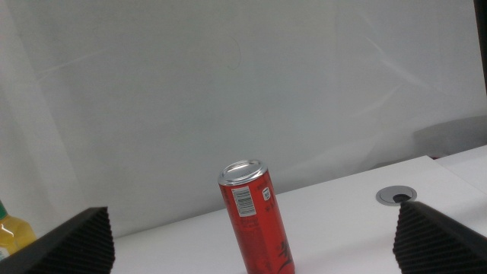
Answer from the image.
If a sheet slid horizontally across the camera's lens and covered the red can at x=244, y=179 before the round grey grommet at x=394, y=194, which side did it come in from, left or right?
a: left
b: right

a

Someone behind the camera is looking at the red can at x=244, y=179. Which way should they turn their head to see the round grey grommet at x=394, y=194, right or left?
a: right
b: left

a

